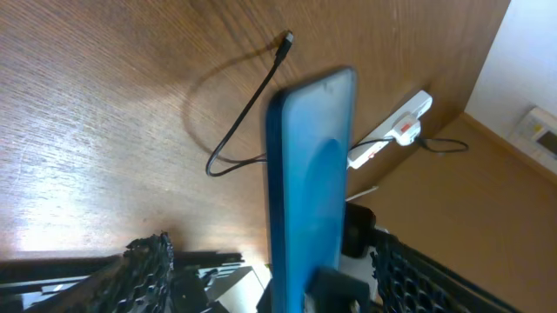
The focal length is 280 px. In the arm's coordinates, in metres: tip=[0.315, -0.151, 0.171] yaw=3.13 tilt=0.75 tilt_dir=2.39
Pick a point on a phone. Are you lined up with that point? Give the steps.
Phone: pixel (308, 123)
Going straight down, the gripper lands at: (119, 19)
Error right in the picture ≈ 0.033 m
Error up in the picture ≈ 0.021 m (measured parallel to the ground, though from here the point appears below the landing spot)
Picture right, in the arm's axes = (cos(yaw), sin(yaw)) = (cos(3.13), sin(3.13)) = (-1.000, 0.012)
Picture up, in the arm's axes = (-sin(yaw), cos(yaw)) = (-0.012, -1.000)
Move = error right × picture right + error up × picture up = 0.033 × (-1.000, 0.012) + 0.021 × (-0.012, -1.000) = (-0.033, -0.021) m
New position = tip + move = (0.315, -0.151) + (-0.033, -0.021) = (0.282, -0.172) m
Length of the move = √((-0.033)² + (-0.021)²) = 0.039 m
Lined up (within 0.02 m)? 0.039 ≥ 0.02, so no
